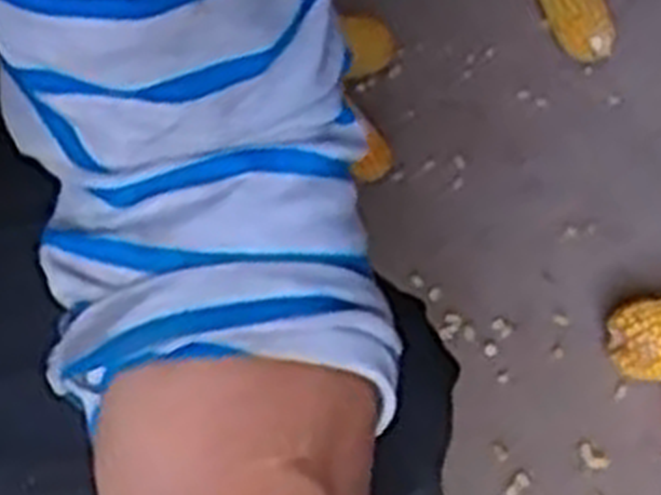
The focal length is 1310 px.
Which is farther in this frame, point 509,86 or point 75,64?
point 509,86

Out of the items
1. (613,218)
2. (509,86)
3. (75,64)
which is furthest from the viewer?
(509,86)

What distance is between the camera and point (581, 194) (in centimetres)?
109.9

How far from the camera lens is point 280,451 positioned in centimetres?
29.6

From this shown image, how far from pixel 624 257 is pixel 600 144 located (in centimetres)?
16.5

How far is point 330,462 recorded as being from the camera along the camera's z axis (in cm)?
30.3

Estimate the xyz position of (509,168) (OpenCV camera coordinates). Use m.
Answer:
(0.157, -0.070, 1.139)

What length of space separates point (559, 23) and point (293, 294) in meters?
0.984

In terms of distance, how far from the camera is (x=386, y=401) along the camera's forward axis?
324 millimetres

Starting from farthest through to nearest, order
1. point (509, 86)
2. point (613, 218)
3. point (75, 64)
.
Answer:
point (509, 86) > point (613, 218) > point (75, 64)

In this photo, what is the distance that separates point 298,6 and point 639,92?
0.952 m

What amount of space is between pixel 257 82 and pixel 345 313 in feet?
0.193

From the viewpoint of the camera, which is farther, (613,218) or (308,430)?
(613,218)

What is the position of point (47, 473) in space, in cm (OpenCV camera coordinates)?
(-8.1, 6.5, 38.4)

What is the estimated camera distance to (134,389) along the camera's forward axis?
30.8 cm

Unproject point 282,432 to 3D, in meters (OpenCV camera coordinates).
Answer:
(-0.011, 0.042, 0.297)

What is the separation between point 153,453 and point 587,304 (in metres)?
0.742

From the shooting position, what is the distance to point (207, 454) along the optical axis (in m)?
0.294

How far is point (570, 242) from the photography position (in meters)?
1.054

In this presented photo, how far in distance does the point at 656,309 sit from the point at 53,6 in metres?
0.722

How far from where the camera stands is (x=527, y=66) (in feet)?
4.058

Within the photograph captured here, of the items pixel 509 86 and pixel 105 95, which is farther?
pixel 509 86

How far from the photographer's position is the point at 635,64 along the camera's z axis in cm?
124.6
